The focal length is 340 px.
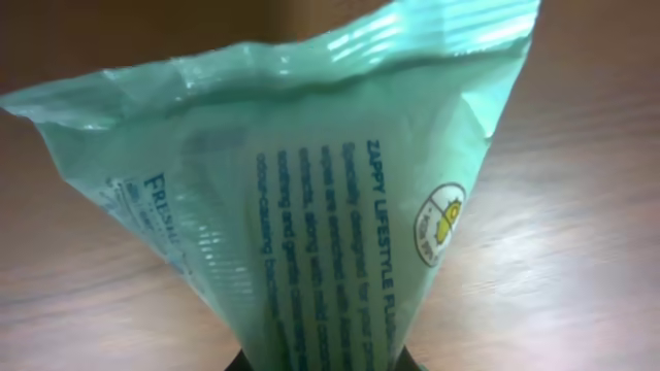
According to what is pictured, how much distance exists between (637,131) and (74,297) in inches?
9.57

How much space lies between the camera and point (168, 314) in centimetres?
15.5

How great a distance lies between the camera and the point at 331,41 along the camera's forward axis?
11.1 centimetres

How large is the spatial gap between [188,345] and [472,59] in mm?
175

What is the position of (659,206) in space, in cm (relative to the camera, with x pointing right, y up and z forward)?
(13.2, -0.9, 13.1)

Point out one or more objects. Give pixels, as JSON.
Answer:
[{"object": "mint-green packet", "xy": [308, 206]}]

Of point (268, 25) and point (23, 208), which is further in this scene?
point (23, 208)

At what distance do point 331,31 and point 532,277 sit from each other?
0.13 metres

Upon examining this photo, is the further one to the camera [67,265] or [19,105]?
[67,265]

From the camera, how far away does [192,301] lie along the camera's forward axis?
0.15 m

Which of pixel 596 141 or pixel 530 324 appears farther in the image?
pixel 530 324

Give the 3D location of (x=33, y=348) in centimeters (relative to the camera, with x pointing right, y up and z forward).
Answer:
(-14.5, -8.2, 16.5)

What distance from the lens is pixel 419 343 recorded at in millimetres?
159

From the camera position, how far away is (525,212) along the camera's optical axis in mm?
134

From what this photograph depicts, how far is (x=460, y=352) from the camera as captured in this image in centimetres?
16.0

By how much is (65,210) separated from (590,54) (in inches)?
8.13

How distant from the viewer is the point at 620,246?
0.453 feet

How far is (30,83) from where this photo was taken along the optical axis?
119mm
